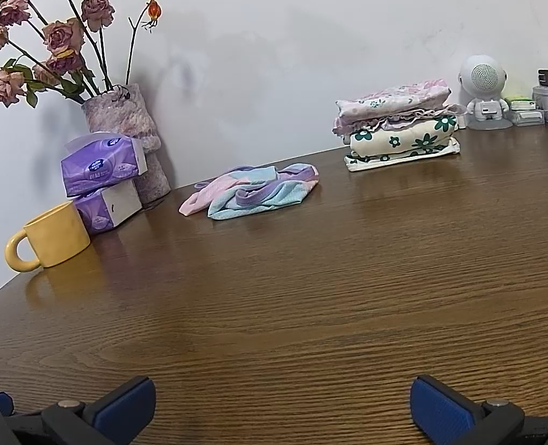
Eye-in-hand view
> What is the distance between the camera and the spot at column 65, row 28 in inches? A rough figure will do.
23 inches
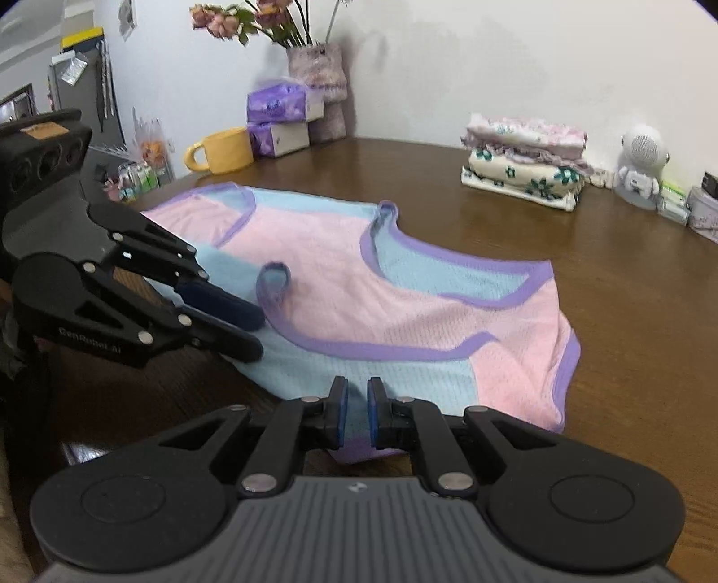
> What is the distance between the camera and the spot at column 308, row 203 in inches? A rough figure will do.
15 inches
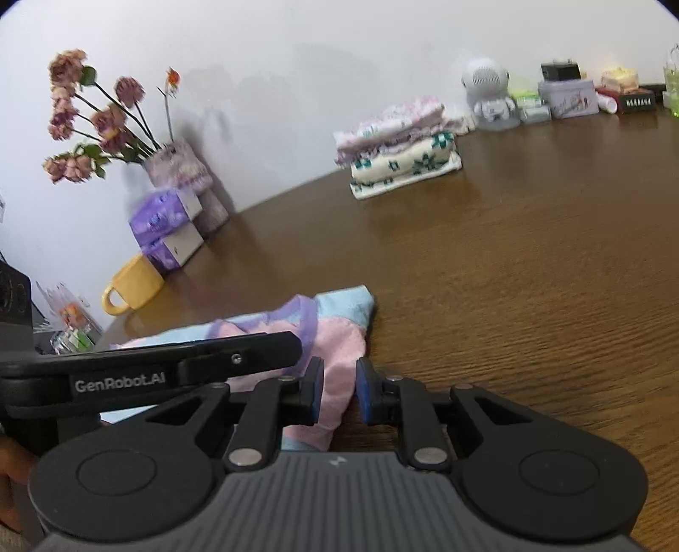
> What is the distance between the camera and the spot at column 538, row 389 in inches? A rough figure will do.
5 inches
